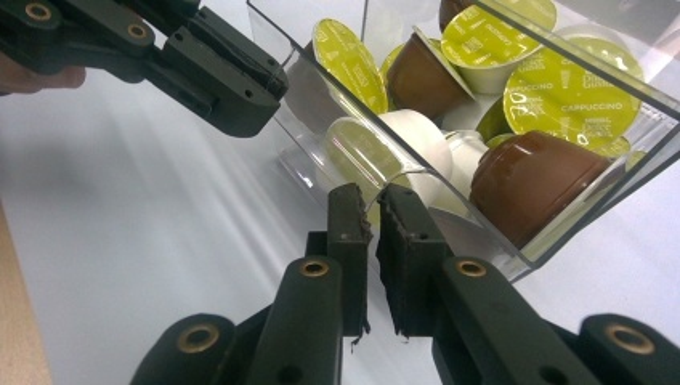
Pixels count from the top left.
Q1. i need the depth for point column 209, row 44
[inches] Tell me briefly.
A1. The camera sees point column 209, row 44 at a depth of 4.8 inches.

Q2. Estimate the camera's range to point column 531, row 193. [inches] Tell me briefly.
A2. From the lens, point column 531, row 193 is about 3.8 inches away.

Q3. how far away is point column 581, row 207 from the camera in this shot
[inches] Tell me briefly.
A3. The depth of point column 581, row 207 is 3.6 inches.

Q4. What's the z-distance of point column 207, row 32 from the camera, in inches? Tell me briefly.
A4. The camera sees point column 207, row 32 at a depth of 4.7 inches.

